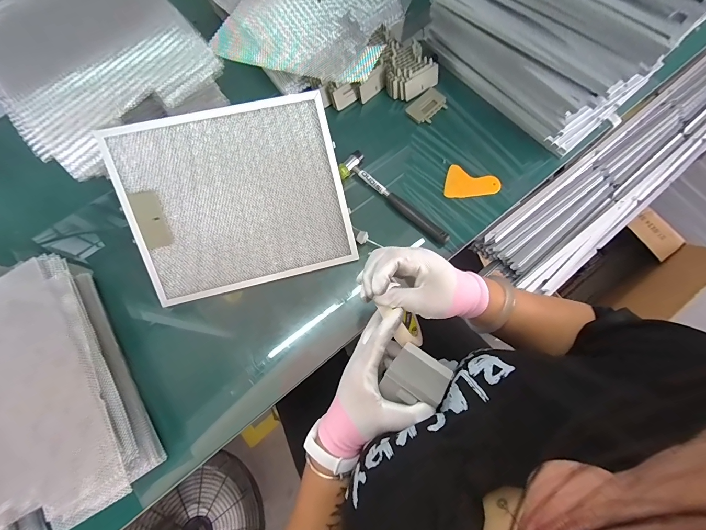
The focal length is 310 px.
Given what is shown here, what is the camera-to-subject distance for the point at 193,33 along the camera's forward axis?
1.556 ft

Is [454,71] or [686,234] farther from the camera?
[686,234]

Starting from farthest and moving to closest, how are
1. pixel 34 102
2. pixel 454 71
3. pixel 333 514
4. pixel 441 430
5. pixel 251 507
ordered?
1. pixel 251 507
2. pixel 454 71
3. pixel 34 102
4. pixel 333 514
5. pixel 441 430

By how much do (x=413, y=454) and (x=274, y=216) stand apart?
15.72 inches

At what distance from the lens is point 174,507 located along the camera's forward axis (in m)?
0.813

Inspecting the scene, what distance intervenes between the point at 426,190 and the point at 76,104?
2.756ft

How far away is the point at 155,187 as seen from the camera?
49.0 cm

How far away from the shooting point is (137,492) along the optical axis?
0.451 metres

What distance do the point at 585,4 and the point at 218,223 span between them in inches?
24.21

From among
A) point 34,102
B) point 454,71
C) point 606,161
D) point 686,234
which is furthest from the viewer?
point 686,234

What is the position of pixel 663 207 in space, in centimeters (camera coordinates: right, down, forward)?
(122.8, -22.4, 122.9)

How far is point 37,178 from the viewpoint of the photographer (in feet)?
2.332

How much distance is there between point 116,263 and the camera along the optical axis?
0.891 metres

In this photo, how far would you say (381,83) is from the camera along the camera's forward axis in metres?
0.653

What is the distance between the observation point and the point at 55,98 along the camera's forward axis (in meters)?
0.467

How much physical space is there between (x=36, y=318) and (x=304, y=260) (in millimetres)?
407

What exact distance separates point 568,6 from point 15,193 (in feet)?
3.525

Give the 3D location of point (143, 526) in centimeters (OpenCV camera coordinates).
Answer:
(-50.6, 63.2, 76.0)

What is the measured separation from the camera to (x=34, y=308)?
47.5 centimetres

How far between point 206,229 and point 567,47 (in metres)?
0.626

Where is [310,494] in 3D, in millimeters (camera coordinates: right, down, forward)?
(-47, 257, 351)

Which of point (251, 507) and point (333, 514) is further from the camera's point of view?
point (251, 507)

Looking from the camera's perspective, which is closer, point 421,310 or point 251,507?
point 421,310
